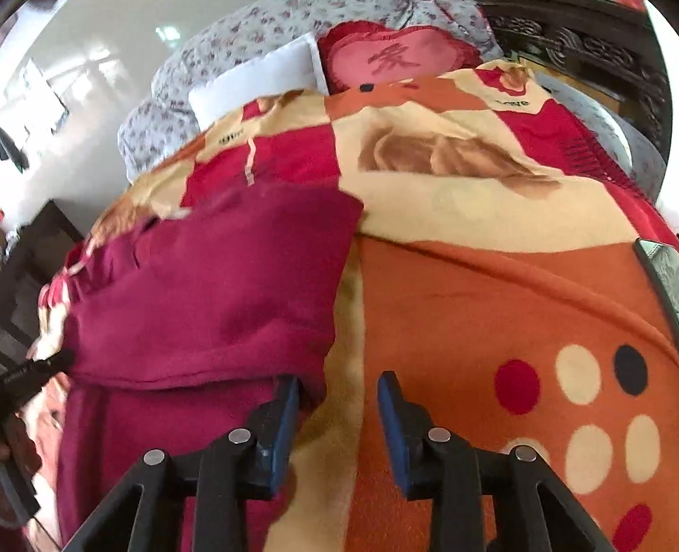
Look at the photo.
[request] Less than 350 mm between the lens and the blanket at [497, 302]?
[reply] Yes.
[request] I'd like to know which is nearer the camera: the spot at [159, 354] or the spot at [144, 184].
[reply] The spot at [159, 354].
[request] Estimate depth: the spot at [429, 91]. Roughly is fine.
[reply] 389 mm.
[request] In three-dimensional space, how far apart are the spot at [273, 550] and the blanket at [497, 302]? Roughly is fine.
[reply] 203 mm.
[request] Can you estimate how far the spot at [389, 540] is from the spot at [159, 354]? Roughly is fine.
[reply] 193 mm.
